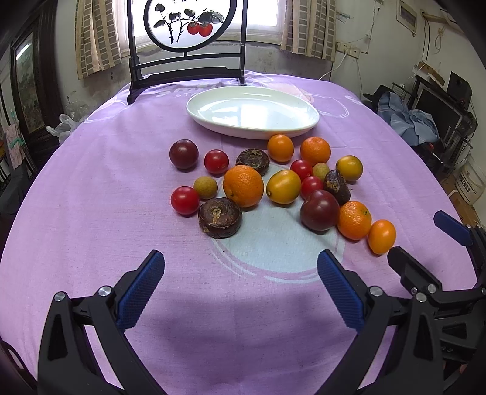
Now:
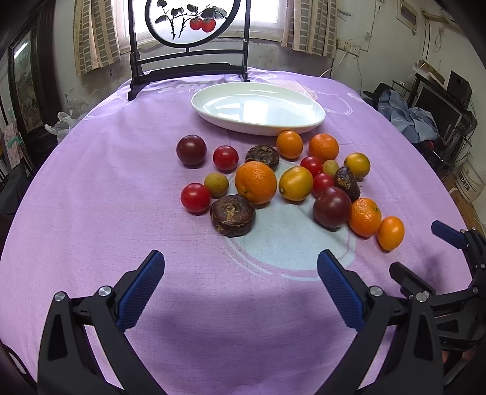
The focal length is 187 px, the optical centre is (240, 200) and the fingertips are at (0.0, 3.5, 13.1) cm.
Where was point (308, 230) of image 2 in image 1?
[295, 233]
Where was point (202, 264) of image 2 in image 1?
[188, 264]
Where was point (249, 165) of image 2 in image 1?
[236, 169]
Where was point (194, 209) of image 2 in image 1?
[183, 212]
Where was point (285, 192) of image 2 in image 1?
[271, 195]
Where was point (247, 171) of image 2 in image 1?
[233, 175]
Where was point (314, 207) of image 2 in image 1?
[301, 210]
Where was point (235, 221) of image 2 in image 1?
[220, 223]
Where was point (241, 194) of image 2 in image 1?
[228, 197]
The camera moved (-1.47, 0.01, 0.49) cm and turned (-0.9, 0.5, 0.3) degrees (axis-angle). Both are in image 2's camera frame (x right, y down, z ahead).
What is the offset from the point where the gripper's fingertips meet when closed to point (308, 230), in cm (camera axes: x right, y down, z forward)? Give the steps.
In image 1: (295, 233)
Lens distortion: too large to triangulate
Depth by eye ~ 18.0 cm
Right of the camera ~ 7.0 cm
Down from the camera ~ 3.1 cm
Offset = (right, down, depth) - fingertips = (7.0, 3.1, 18.0) - (0.0, 3.5, 13.1) = (7.0, -0.4, 4.9) cm
Is that point where the fingertips would close? no
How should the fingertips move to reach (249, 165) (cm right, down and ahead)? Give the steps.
In image 1: (236, 169)
Lens distortion: small
With the camera's turn undone = (236, 169) rotated by (0.9, -0.5, -0.3) degrees = (234, 166)
Parallax in x = 234 - 249 = -15 px
Pixels from centre = 234 - 240 = -6 px
Depth = (focal length * move right - pixels from centre * move ahead) / parallax = (187 * (-1.47) - (-6) * 0.49) / (-15) = (-274.89 - (-2.94)) / (-15) = -271.95 / (-15) = 18.1 cm
Right of the camera = (x - centre x) * depth / focal length = (249 - 240) * 18.1 / 187 = 0.9 cm
Down from the camera = (y - centre y) * depth / focal length = (165 - 200) * 18.1 / 187 = -3.4 cm
Offset = (right, down, depth) - fingertips = (0.9, -3.4, 18.1) - (0.0, 3.5, 13.1) = (0.9, -6.9, 5.0) cm
Is that point where the fingertips would close? no
